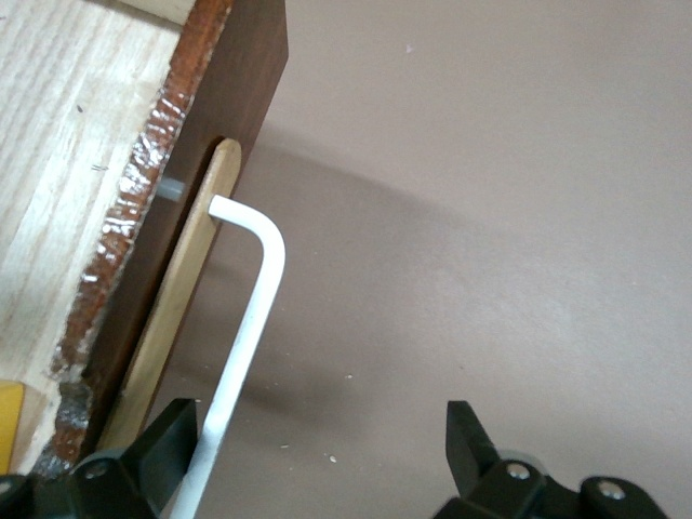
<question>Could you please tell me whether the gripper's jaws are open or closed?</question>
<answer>They are open.</answer>
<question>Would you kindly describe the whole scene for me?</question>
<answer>The photo looks down on a dark brown wooden drawer with a pale wood-grain interior and a white bar handle mounted over a light wooden strip. A plain greyish-brown surface fills the right side, with a few tiny pale specks on it. Two black gripper fingers reach in from the bottom, and a bit of something yellow shows at the left edge.</answer>
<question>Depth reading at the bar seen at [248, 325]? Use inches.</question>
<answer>6 inches</answer>
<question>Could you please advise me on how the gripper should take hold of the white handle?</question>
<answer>Place one finger on each side of the white bar, close gently, and pull straight away from the wooden front.</answer>
